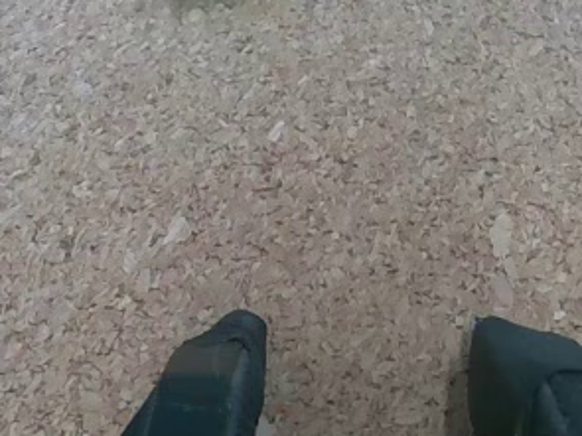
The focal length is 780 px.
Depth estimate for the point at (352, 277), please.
11.3 centimetres.
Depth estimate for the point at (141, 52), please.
14.7 centimetres.
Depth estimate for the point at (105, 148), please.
13.2 centimetres.
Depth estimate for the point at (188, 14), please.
15.3 centimetres.
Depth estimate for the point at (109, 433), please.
10.0 centimetres.
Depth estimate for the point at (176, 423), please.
6.8 centimetres.
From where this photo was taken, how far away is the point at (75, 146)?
13.3 centimetres.
